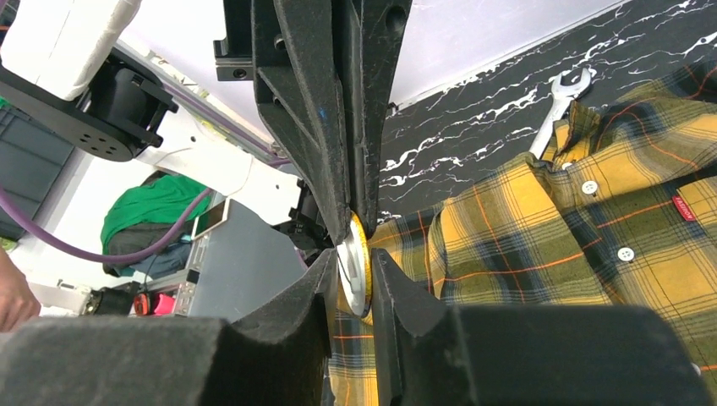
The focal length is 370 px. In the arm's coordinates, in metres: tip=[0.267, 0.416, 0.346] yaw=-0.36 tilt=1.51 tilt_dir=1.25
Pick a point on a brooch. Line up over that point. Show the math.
Brooch: pixel (351, 269)
Where the gripper would land: (538, 377)
Gap right in the image ≈ 0.006 m, after correcting for the viewing angle (in raw pixels, the point is left of the landing spot)
Gap up in the image ≈ -0.011 m, after correcting for the viewing angle (in raw pixels, the point is above the landing spot)
Image right, in the arm's axes = (cos(yaw), sin(yaw)) = (cos(-0.36), sin(-0.36)) = (0.936, -0.352)
Image up, in the arm's axes = (-sin(yaw), cos(yaw)) = (0.352, 0.936)
Move = gap right × image right + gap up × image up = 0.006 × (0.936, -0.352) + (-0.011) × (0.352, 0.936) = (0.002, -0.012) m
Target = tip + move = (0.267, 0.416) + (0.002, -0.012) = (0.269, 0.404) m
Length of the move = √(0.002² + (-0.012)²) = 0.012 m
Lined up already (within 0.02 m)? 0.012 < 0.02, so yes
